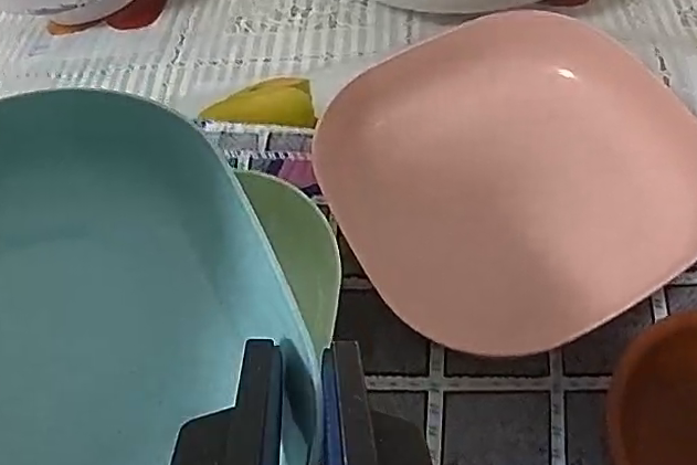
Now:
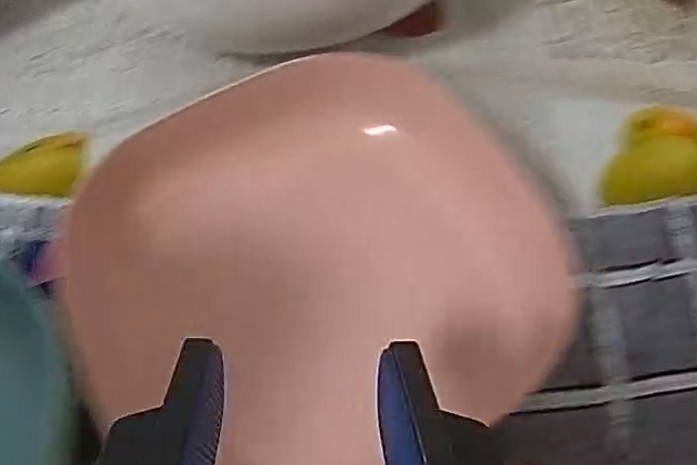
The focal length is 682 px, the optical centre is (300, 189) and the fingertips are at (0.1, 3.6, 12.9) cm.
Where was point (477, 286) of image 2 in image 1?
[649, 187]
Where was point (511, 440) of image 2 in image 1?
[681, 303]
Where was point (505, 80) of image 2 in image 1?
[643, 41]
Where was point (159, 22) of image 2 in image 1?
out of view
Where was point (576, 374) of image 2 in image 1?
out of view
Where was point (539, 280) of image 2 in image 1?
out of view
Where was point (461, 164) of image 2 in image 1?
[629, 96]
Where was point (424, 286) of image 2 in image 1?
[607, 189]
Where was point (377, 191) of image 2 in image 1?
[563, 117]
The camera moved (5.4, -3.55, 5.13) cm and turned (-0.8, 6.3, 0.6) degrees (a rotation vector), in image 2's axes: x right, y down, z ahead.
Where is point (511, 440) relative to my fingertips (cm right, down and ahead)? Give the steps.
Same point in image 1: (681, 303)
Lens distortion: large, but it has little effect on this depth
Without the rotation = (681, 303) rotated by (0.8, -6.3, -0.6) degrees = (588, 284)
Parallax in y = 284 − 440 = -156 px
Pixels from centre = 284 − 189 = 95 px
Depth = (focal length × move down − pixels from centre × move ahead) / parallax = (682 × (-3.55) − 95 × 5.13) / (-156) = (-2421.1 − 487.35) / (-156) = -2908.45 / (-156) = 18.6 cm
Right of the camera ≈ 6.3 cm
Down from the camera ≈ 7.5 cm
Offset = (right, down, depth) − fingertips = (6.3, 7.5, 18.6) − (0.1, 3.6, 12.9) = (6.2, 3.9, 5.7) cm
Between the fingers? no
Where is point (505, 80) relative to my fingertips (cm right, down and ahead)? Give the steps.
Same point in image 1: (643, 41)
Lens distortion: too large to triangulate
Depth by eye ≈ 26.7 cm
Right of the camera ≈ 8.4 cm
Down from the camera ≈ -4.5 cm
Offset = (right, down, depth) − fingertips = (8.4, -4.5, 26.7) − (0.1, 3.6, 12.9) = (8.3, -8.1, 13.8) cm
Between the fingers? no
